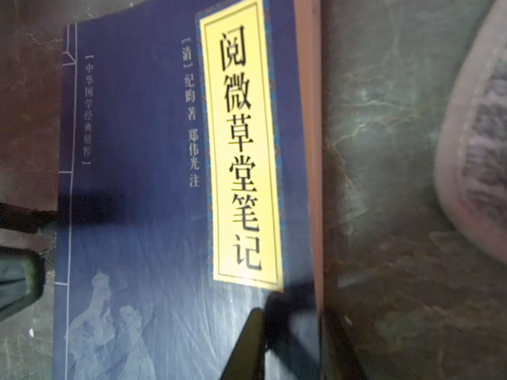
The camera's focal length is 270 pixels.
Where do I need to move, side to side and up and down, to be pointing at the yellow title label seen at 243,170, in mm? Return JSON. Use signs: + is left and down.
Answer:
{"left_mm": 18, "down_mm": -46}
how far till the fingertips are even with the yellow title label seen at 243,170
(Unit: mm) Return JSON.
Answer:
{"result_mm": 23}
